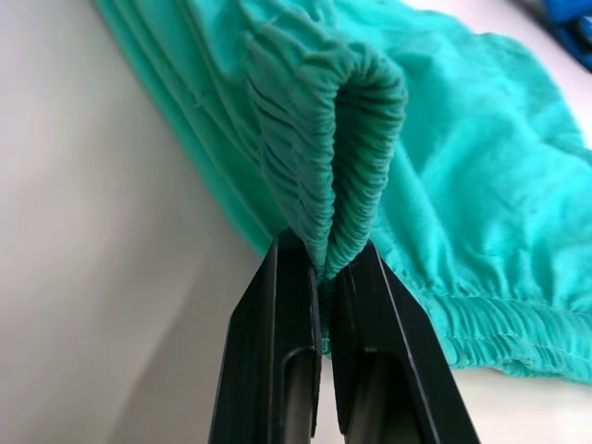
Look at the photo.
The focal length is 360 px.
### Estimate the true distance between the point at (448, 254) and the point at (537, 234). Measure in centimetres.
~5.4 cm

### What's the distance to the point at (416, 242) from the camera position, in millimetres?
~123 mm

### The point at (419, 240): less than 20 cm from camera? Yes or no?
Yes

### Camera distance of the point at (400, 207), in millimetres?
~131 mm

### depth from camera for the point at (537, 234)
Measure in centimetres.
~15.2 cm

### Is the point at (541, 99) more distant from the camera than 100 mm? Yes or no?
Yes

